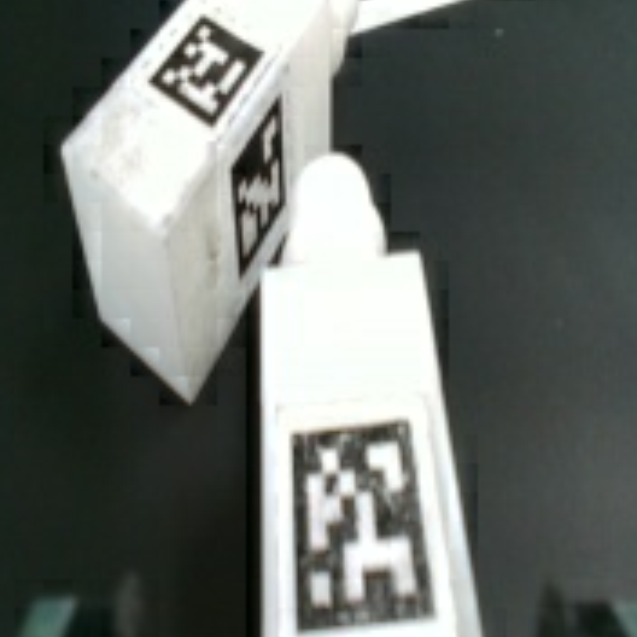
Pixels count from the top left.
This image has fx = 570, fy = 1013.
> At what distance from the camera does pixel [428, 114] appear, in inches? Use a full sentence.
Relative to the camera, pixel [428, 114] sits at a depth of 6.9 inches.
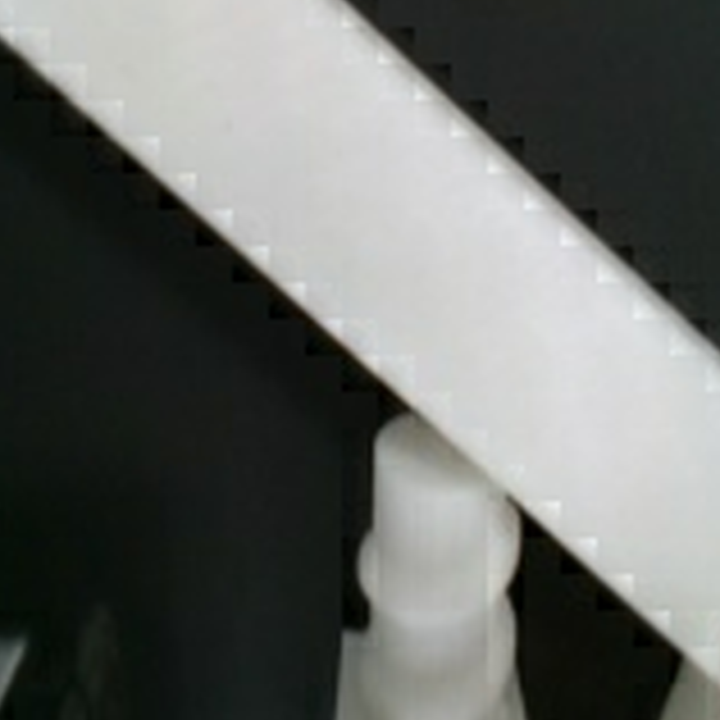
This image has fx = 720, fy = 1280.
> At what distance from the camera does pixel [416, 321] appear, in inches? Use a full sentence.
Relative to the camera, pixel [416, 321] sits at a depth of 3.5 inches.
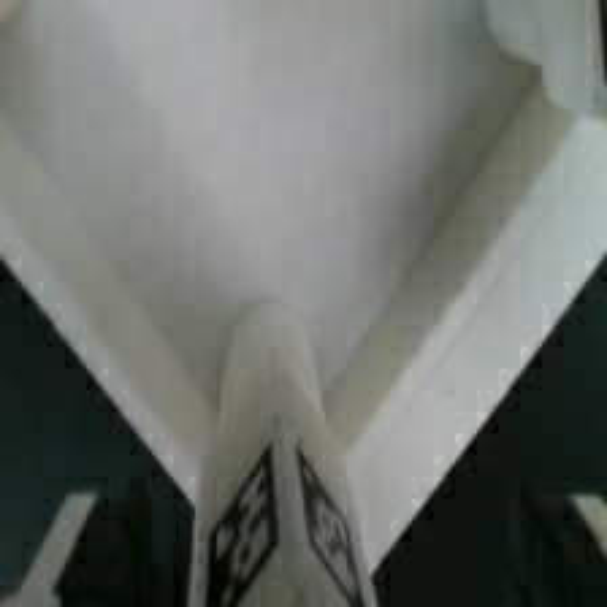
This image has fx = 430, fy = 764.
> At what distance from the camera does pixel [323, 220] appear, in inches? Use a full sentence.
Relative to the camera, pixel [323, 220] sits at a depth of 5.8 inches.
